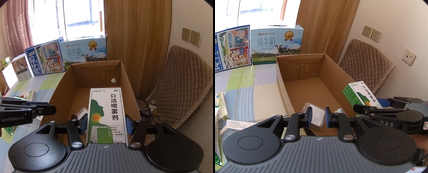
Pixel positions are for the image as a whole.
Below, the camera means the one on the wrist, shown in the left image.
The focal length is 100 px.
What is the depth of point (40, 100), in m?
0.42
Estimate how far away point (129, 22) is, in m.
0.52
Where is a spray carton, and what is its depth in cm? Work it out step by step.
Position in the image: (108, 114)
Edge pixels: (87, 115), (124, 116)
Size in the image = √((124 - 87)² + (116 - 115)²) = 37 px
Real size ≈ 4.9 cm
Distance from the camera = focal length · real size / size in the image = 100 · 4.9 / 37 = 13.2 cm
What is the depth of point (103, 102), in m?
0.14
